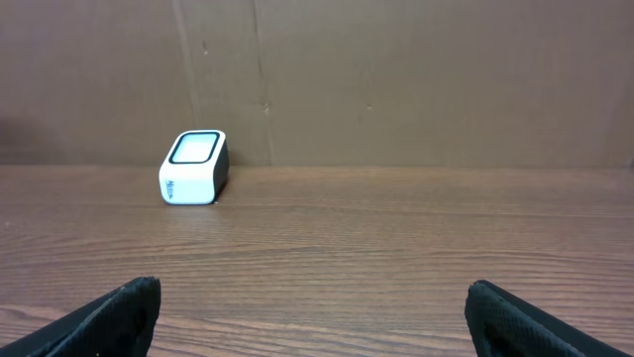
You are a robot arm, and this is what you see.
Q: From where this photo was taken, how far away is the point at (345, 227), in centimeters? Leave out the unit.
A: 44.4
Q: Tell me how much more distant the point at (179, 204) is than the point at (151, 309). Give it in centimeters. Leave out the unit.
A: 42.9
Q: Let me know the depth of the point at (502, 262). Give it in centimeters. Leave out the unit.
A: 36.6
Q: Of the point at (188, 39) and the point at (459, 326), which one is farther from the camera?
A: point at (188, 39)
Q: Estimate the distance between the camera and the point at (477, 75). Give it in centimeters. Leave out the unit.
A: 53.2
